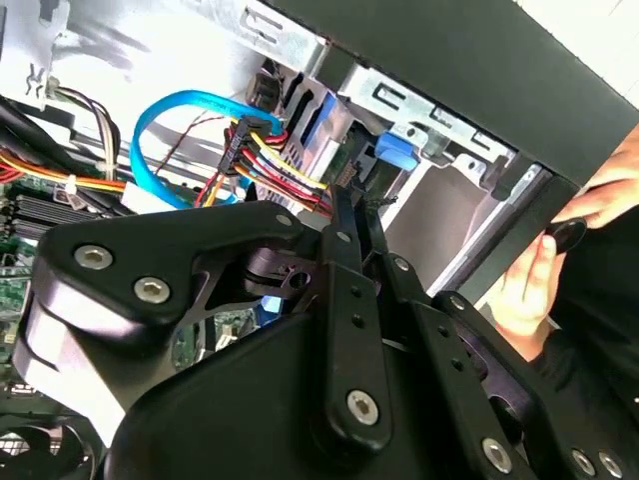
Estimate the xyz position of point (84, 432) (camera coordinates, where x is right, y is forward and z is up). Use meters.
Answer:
(-0.208, 0.347, -0.173)

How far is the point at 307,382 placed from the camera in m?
0.072

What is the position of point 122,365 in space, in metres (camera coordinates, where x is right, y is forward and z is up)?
(-0.034, 0.068, -0.022)

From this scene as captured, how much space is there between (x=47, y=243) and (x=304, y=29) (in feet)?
0.288

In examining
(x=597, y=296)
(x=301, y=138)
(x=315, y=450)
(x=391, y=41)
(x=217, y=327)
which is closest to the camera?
(x=315, y=450)

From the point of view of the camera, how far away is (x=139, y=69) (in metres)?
0.258

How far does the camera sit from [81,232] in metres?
0.072

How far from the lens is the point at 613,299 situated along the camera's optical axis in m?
0.584

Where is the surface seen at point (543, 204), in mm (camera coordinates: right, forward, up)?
(99, 173, 15)

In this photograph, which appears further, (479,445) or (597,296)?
(597,296)

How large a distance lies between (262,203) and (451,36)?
0.078 meters

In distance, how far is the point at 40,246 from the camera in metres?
0.066

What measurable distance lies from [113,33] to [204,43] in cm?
5.4

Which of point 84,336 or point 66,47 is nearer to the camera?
point 84,336

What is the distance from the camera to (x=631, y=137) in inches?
13.94

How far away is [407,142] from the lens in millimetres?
157

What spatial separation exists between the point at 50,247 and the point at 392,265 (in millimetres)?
89

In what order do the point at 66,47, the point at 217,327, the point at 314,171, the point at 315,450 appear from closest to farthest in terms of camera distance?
the point at 315,450
the point at 314,171
the point at 66,47
the point at 217,327

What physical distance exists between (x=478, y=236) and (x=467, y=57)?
0.086 m

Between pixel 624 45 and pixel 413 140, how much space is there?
30.8 centimetres

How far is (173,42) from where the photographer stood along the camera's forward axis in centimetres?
25.3

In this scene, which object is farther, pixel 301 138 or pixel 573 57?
pixel 301 138

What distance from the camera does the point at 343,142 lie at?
0.163 metres
